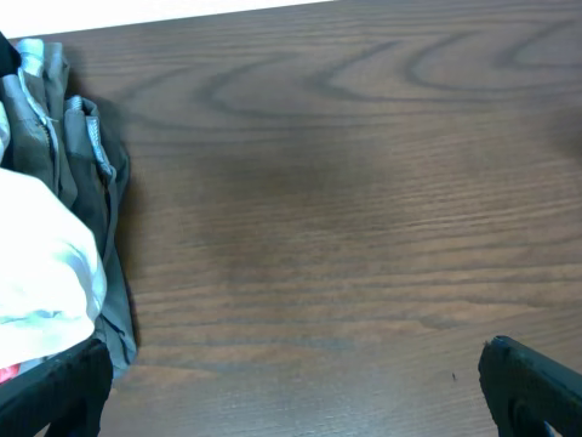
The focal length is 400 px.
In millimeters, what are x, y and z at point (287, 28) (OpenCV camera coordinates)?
(-3, -199, 413)

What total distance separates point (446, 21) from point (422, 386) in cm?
36.9

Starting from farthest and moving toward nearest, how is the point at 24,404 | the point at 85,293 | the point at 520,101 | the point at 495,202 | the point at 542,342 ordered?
the point at 520,101, the point at 495,202, the point at 542,342, the point at 85,293, the point at 24,404

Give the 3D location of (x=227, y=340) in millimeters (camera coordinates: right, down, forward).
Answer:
(-50, 96, 312)

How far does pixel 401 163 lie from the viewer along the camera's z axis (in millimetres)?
365

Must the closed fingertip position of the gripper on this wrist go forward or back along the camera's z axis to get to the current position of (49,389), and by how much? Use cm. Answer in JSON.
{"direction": "back", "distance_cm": 2.3}

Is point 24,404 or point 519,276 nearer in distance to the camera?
point 24,404

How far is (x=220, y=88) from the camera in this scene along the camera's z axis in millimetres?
388

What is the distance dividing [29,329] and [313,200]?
22.5cm

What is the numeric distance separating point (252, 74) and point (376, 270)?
226mm

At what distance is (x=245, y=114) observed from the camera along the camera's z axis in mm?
379

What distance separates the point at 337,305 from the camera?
0.322 m

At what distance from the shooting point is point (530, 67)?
0.402m

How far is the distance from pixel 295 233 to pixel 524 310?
202mm

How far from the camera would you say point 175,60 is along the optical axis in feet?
1.304

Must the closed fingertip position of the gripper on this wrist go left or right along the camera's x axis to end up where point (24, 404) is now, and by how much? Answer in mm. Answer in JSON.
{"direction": "left", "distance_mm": 46}

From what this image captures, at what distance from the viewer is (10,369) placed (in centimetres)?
22.6

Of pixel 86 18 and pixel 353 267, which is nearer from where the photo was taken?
pixel 353 267

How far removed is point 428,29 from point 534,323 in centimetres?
30.8

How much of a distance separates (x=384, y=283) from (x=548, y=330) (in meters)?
0.139

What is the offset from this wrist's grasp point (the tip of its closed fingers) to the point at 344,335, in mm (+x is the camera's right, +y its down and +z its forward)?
(43, 60, 220)

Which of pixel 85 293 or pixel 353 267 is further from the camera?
pixel 353 267

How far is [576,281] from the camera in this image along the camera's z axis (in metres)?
0.331

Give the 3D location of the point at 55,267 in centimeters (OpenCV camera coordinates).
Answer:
(-13.4, 2.8, 22.4)

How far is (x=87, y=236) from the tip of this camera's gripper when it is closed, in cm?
19.2

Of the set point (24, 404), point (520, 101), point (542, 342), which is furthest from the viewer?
point (520, 101)

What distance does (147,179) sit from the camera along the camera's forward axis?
1.167 feet
